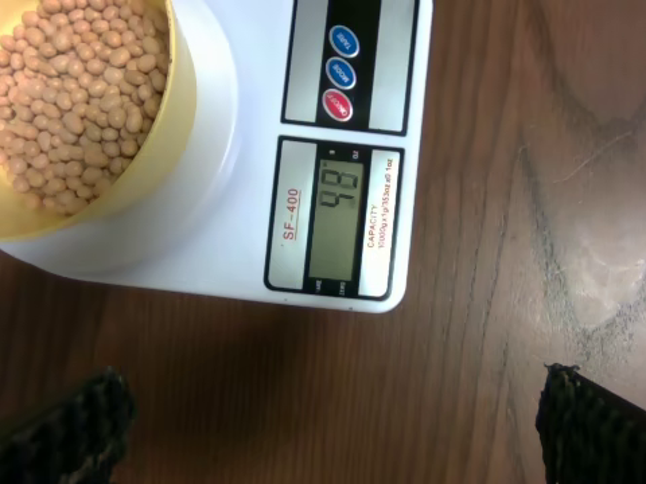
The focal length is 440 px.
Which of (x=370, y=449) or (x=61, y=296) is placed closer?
(x=370, y=449)

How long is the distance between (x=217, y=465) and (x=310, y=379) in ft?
0.205

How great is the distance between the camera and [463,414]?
0.197 meters

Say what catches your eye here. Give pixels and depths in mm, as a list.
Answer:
- bowl (158,135): 148 mm
- scale (242,175): 197 mm

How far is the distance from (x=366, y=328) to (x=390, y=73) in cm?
11.9

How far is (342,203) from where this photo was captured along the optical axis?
0.195 m

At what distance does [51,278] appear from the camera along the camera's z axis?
23.0 cm

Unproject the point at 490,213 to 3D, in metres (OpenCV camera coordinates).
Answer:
(0.079, -0.014, 0.202)

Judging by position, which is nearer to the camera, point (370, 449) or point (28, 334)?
point (370, 449)

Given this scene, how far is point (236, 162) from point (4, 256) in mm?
143

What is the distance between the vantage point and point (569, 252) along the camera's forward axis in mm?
195

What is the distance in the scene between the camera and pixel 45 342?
230 mm

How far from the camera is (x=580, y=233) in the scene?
7.69 inches

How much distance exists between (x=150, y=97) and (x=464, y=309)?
0.536 ft

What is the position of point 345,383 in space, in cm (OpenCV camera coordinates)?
(1.1, 6.7, 20.6)

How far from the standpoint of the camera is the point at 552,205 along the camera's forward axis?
0.198 meters

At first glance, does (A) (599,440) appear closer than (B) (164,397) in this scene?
Yes

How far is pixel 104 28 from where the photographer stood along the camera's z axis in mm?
181
